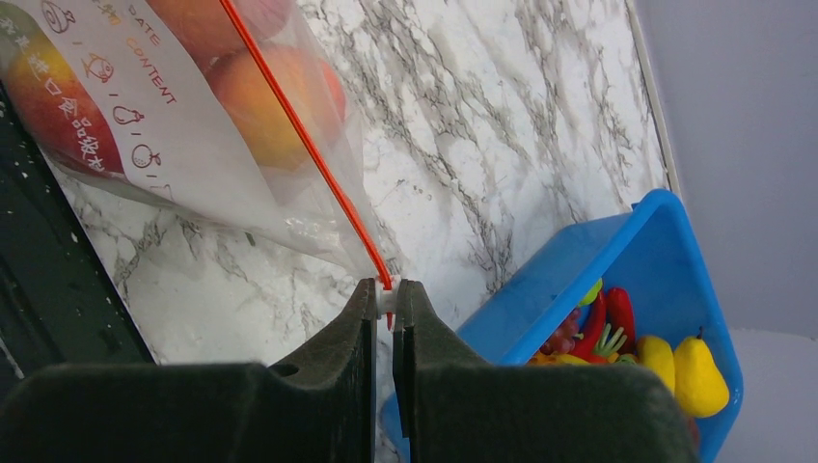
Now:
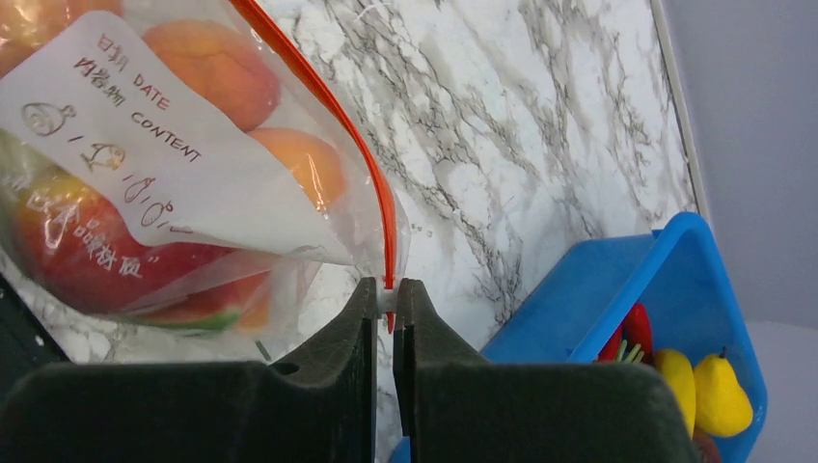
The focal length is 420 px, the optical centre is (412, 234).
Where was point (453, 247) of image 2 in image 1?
[451, 213]
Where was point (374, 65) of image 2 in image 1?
[388, 42]
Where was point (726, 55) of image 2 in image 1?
[698, 74]
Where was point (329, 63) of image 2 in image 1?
[350, 34]
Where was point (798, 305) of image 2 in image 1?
[771, 310]
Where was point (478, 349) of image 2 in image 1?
[470, 314]
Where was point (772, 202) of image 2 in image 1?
[743, 209]
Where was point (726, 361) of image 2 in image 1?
[703, 342]
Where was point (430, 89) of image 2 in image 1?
[436, 69]
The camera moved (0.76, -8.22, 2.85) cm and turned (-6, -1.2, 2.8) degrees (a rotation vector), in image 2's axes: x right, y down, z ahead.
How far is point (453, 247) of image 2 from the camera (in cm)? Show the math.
Same point in image 1: (451, 213)
Lens distortion: small
Corrected for the turn = (451, 213) rotated by (6, 1.2, -2.8) degrees = (458, 166)
Disparity in y = 166 - 247 = -81 px
Pixels from centre = 166 - 234 = -68 px
Depth = (focal length * move down - pixels from centre * move ahead) / disparity = (420 * (-8.22) - (-68) * 2.85) / (-81) = (-3452.4 - (-193.8)) / (-81) = -3258.6 / (-81) = 40.2 cm
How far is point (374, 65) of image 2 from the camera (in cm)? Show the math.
Same point in image 1: (388, 42)
Lens distortion: small
Corrected for the turn = (388, 42) rotated by (6, 1.2, -2.8) degrees = (385, -12)
Disparity in y = -12 - 65 = -77 px
Pixels from centre = -12 - 234 = -246 px
Depth = (focal length * move down - pixels from centre * move ahead) / disparity = (420 * (-8.22) - (-246) * 2.85) / (-77) = (-3452.4 - (-701.1)) / (-77) = -2751.3 / (-77) = 35.7 cm
